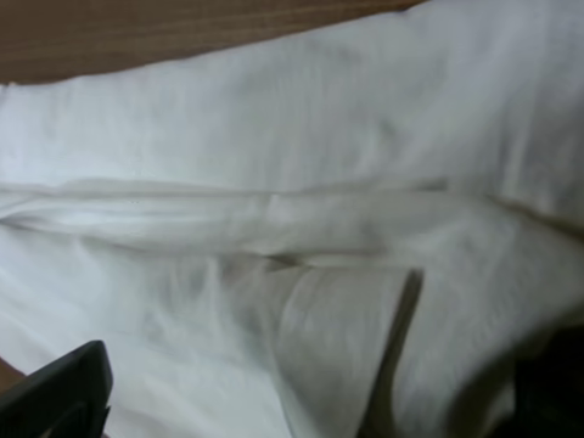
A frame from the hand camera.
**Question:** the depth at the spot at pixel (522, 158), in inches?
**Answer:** ~3.4 in

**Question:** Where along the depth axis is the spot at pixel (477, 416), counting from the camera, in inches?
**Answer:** ~3.5 in

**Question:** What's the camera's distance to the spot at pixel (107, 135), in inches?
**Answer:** ~7.2 in

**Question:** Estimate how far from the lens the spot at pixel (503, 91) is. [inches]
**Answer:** ~3.5 in

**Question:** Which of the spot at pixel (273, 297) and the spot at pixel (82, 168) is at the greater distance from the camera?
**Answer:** The spot at pixel (82, 168)

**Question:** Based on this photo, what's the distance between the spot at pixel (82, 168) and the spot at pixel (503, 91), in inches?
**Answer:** ~7.4 in

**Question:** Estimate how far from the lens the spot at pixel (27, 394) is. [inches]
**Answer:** ~2.6 in

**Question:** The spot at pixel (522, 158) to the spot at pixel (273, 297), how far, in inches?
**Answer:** ~3.0 in

